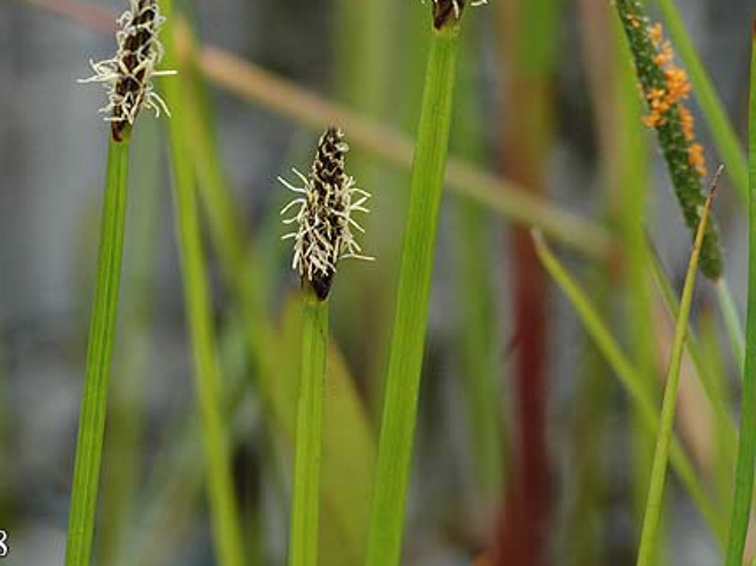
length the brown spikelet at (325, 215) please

approx. 13 millimeters

